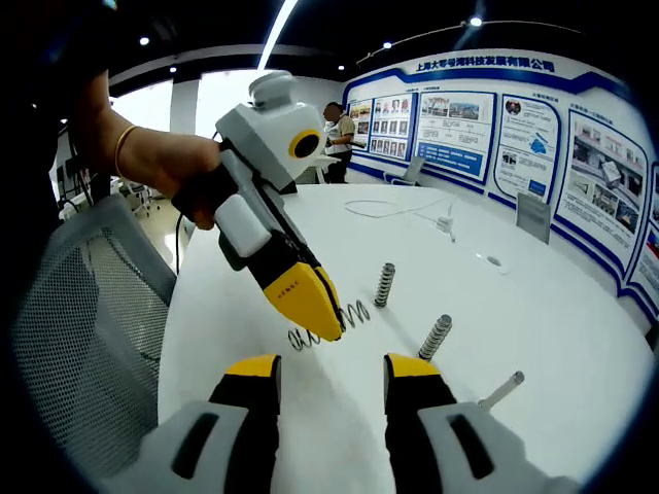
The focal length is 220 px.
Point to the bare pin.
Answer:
(501, 390)

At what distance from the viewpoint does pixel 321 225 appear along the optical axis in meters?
0.474

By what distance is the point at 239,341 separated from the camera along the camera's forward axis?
0.637 feet

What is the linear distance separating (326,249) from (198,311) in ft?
0.769

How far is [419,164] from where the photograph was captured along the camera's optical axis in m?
2.404

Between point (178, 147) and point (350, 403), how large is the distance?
23.7 cm

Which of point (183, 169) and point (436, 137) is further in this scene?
point (436, 137)

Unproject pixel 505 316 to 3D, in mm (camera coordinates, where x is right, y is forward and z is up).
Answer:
(259, 242, -93)

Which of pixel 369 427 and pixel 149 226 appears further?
pixel 149 226

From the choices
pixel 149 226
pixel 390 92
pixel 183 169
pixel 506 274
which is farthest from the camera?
pixel 390 92

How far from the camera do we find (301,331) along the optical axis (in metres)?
0.216

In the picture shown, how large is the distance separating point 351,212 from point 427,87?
2.832 meters

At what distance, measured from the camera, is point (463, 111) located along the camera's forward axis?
1719 millimetres

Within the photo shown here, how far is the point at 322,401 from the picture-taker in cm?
14.9

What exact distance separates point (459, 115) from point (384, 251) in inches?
99.05

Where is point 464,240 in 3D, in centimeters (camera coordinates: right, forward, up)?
(34.1, 48.8, 3.8)

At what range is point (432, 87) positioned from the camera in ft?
6.450

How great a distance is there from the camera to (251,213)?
105mm

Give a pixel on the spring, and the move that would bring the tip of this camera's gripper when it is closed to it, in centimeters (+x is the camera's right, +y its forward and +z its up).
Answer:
[361,311], offset (3.0, 12.2, -0.5)
